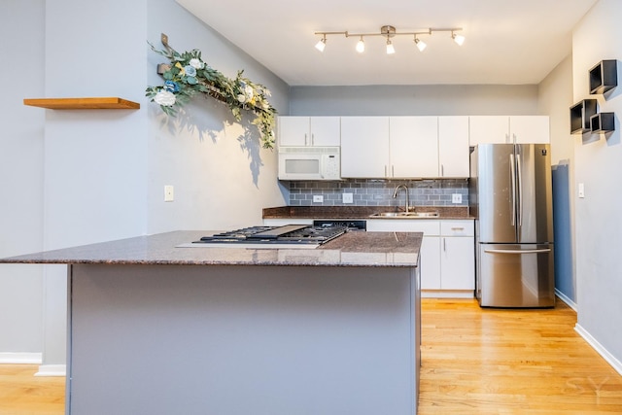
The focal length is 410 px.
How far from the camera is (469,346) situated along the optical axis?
2.93 m

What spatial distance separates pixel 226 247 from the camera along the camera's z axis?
177 centimetres

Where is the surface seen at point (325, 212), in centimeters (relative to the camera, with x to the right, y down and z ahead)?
(17, 6, 493)

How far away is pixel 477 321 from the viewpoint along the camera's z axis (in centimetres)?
354

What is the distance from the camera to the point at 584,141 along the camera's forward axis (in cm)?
296

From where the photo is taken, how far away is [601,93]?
8.82 feet

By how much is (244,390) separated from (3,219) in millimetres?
2083

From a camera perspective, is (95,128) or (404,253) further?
(95,128)

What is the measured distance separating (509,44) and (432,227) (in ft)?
6.03

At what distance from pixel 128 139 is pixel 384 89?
10.8ft

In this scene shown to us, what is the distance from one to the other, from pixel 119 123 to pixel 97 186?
39cm

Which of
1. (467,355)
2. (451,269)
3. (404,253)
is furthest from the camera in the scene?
(451,269)

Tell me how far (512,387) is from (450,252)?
2.03 metres

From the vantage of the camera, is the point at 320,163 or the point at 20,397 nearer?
the point at 20,397

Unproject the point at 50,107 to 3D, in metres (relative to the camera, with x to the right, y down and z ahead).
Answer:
(-1.52, -0.58, 2.38)

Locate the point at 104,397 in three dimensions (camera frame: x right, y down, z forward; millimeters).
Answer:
(-878, 806, 1736)

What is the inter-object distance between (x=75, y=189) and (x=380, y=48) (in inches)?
106

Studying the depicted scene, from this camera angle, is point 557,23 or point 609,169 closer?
point 609,169

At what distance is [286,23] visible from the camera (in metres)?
3.15

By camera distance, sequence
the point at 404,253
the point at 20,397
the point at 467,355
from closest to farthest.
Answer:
1. the point at 404,253
2. the point at 20,397
3. the point at 467,355

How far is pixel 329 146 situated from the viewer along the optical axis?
4.57m

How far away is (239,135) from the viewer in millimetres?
3574

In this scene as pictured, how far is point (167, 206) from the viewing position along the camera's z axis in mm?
2596
